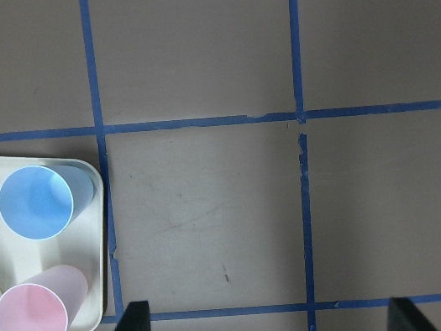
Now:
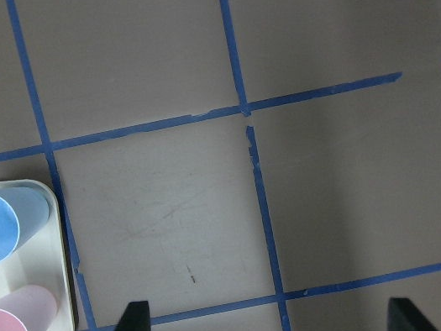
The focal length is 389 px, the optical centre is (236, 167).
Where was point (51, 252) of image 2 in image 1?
[89, 234]
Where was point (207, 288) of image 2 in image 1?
[238, 289]
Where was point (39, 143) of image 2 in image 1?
[92, 125]
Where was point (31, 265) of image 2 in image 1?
[67, 244]
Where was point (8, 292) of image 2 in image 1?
[41, 270]
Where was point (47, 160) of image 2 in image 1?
[98, 142]
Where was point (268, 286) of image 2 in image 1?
[300, 293]
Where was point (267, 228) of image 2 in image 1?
[306, 236]
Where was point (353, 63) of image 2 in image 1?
[412, 84]
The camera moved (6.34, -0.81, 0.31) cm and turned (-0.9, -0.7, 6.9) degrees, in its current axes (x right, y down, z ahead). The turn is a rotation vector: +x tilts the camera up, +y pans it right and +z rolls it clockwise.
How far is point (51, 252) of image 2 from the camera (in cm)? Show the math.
Same point in image 1: (89, 234)
Lens distortion: small
Without the rotation = (89, 234) rotated by (0.9, 0.7, -6.9) degrees = (103, 244)
Shift in x = 103 - 51 = 52 px
Pixels from centre = 103 - 236 = -133 px
Depth = (focal length * move right - pixels from centre * move ahead) / shift = (389 * 6.34 - (-133) * 0.31) / 52 = (2466.26 - (-41.23)) / 52 = 2507.49 / 52 = 48.2 cm
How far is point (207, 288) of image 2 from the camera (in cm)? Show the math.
Same point in image 1: (238, 289)
Lens distortion: small
Without the rotation = (238, 289) rotated by (0.9, 0.7, -6.9) degrees = (257, 281)
Shift in x = 257 - 207 = 50 px
Pixels from centre = 257 - 236 = 21 px
Depth = (focal length * move right - pixels from centre * move ahead) / shift = (389 * 6.34 - 21 * 0.31) / 50 = (2466.26 - 6.51) / 50 = 2459.75 / 50 = 49.2 cm
